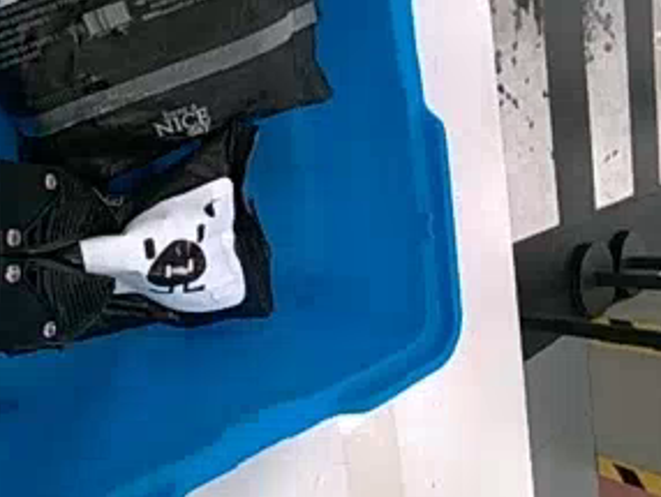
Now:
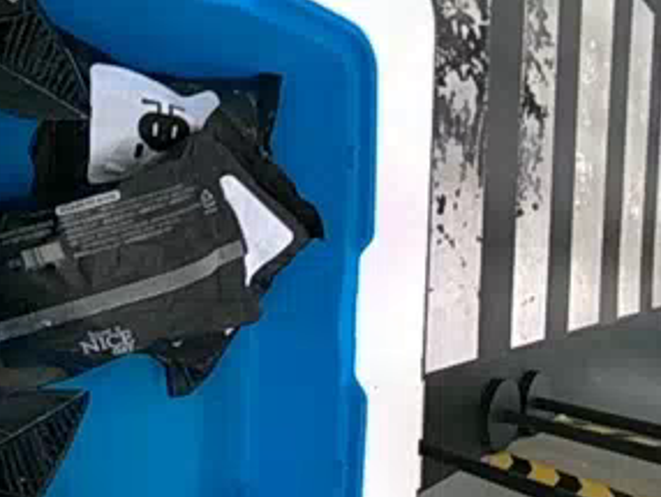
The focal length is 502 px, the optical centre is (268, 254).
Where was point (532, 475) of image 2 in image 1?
[639, 328]
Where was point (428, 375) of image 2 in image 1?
[509, 248]
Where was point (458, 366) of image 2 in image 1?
[539, 235]
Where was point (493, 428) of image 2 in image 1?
[587, 295]
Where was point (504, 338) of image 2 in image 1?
[588, 199]
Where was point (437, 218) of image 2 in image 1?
[497, 79]
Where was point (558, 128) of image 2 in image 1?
out of view
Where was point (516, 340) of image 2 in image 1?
[602, 200]
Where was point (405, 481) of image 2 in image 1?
[507, 282]
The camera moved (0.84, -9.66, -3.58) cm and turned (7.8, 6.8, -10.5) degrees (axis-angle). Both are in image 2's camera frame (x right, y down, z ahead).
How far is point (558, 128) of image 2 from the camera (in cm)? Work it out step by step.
Match in image 1: out of view, so can't triangulate
Depth by eye ≈ 260.3 cm
